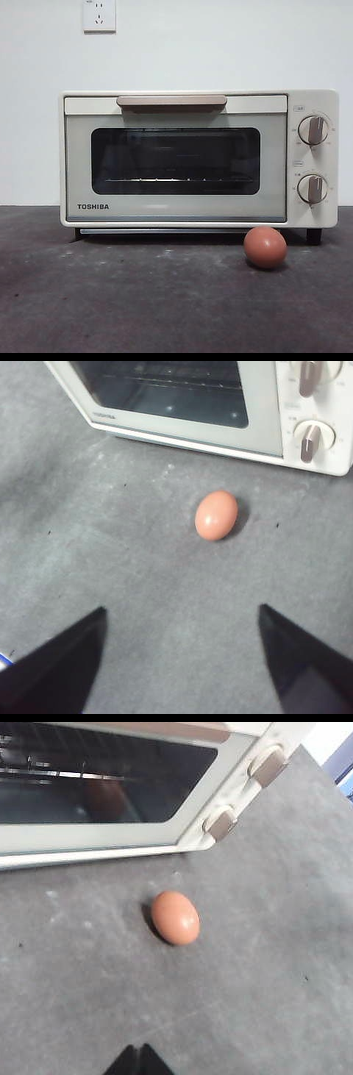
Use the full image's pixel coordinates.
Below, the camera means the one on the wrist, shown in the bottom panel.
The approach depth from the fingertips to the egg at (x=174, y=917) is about 12.9 in.
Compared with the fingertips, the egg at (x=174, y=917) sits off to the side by 1.3 in right.
